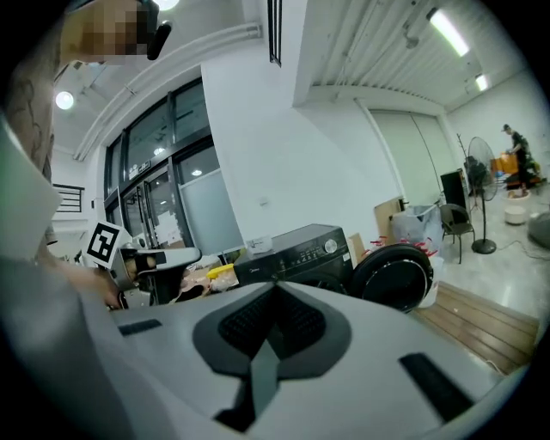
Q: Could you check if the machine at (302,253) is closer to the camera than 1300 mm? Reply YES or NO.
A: YES
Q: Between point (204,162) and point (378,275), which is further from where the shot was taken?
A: Point (204,162)
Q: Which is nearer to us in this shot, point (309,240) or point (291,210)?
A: Point (309,240)
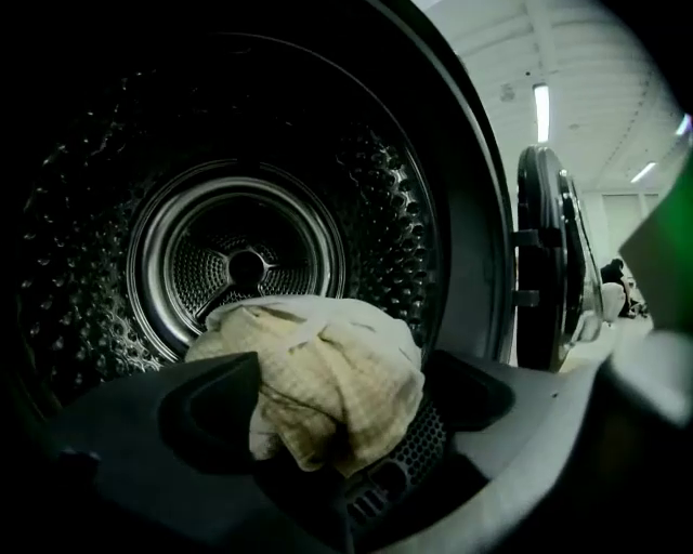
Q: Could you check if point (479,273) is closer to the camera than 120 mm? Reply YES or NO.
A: NO
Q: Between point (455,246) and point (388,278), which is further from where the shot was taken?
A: Point (388,278)
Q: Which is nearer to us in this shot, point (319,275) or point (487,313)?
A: Point (487,313)
